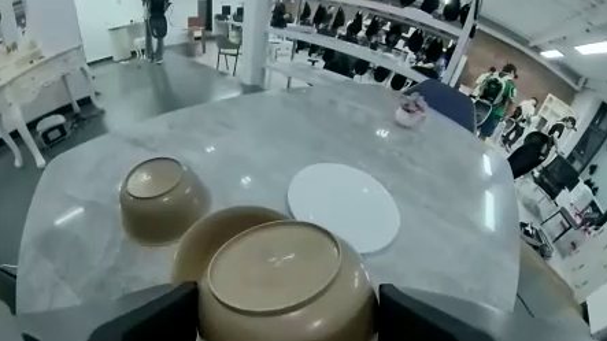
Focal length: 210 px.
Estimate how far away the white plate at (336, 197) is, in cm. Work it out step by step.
Physical size ~ 15.3 cm
Edge pixels: (296, 176), (397, 231)
Apparent size = sqrt((397 - 296)**2 + (231 - 176)**2) = 115 px
Depth = focal length * physical size / apparent size = 210 * 15.3 / 115 = 27.9 cm
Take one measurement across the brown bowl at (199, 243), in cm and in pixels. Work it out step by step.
Physical size ~ 9.3 cm
Edge pixels: (173, 268), (262, 207)
Apparent size = sqrt((262 - 173)**2 + (268 - 207)**2) = 108 px
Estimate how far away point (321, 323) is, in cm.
6.1
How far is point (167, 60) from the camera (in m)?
3.378
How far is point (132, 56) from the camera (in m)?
3.269
